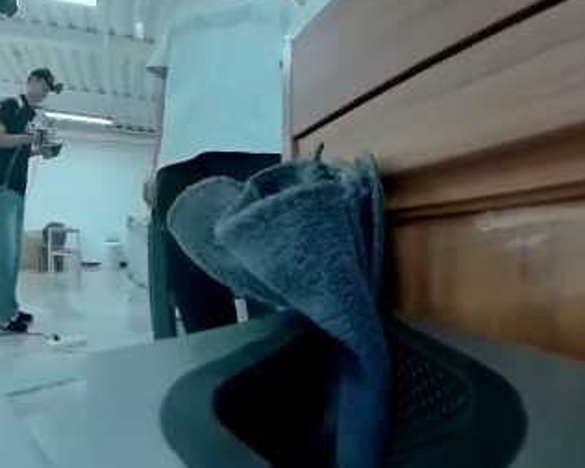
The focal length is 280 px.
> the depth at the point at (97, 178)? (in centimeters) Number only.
514.5
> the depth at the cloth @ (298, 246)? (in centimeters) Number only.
9.3
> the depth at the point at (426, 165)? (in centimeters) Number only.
9.3
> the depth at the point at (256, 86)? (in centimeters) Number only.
67.9
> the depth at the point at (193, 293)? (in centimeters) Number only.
69.9
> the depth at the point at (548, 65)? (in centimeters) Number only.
5.2
